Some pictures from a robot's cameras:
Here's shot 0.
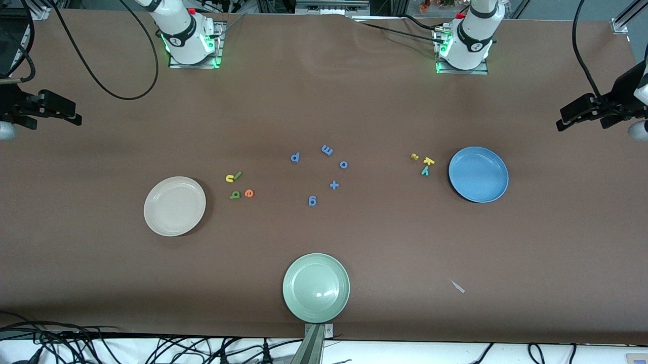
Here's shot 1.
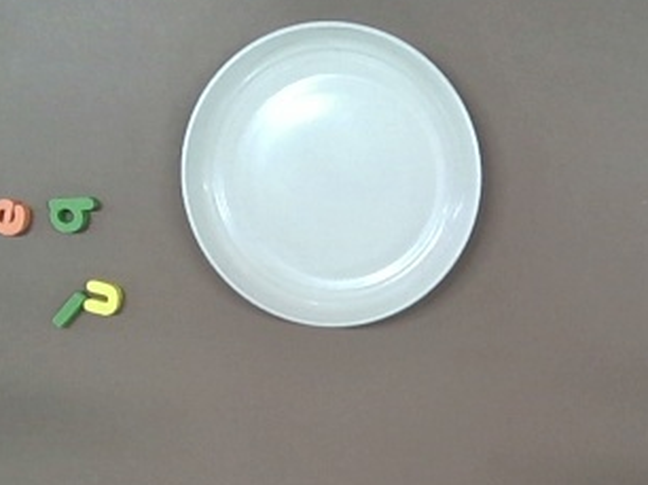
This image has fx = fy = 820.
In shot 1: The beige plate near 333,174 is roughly 20.1 cm across.
